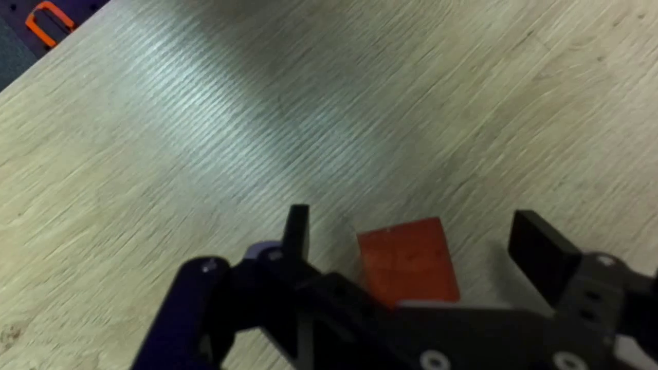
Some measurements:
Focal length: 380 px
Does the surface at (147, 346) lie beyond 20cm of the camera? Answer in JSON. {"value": false}
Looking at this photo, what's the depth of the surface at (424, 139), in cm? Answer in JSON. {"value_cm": 21.4}
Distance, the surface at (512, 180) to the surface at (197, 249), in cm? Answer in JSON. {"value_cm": 18.0}
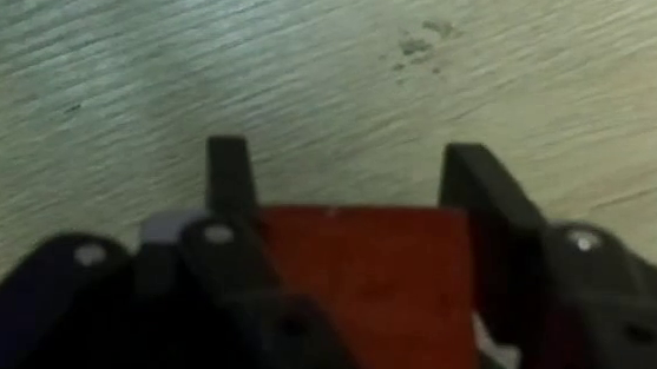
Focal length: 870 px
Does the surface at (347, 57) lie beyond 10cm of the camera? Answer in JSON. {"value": true}
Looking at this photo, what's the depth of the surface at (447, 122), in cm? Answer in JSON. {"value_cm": 28.3}
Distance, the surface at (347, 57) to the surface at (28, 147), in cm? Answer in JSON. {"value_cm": 10.7}
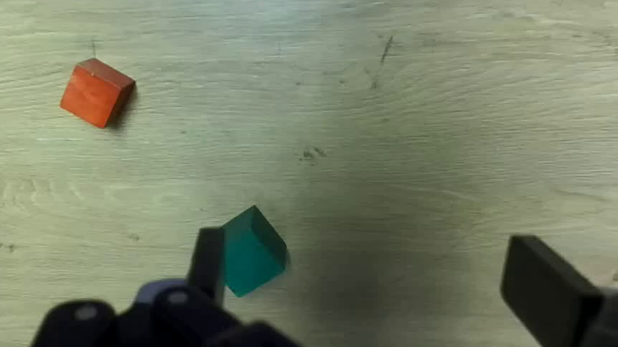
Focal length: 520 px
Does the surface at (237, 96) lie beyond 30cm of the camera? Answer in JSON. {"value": true}
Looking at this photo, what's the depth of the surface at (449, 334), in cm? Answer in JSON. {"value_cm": 52.7}
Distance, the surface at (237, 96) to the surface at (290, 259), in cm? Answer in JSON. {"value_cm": 16.1}
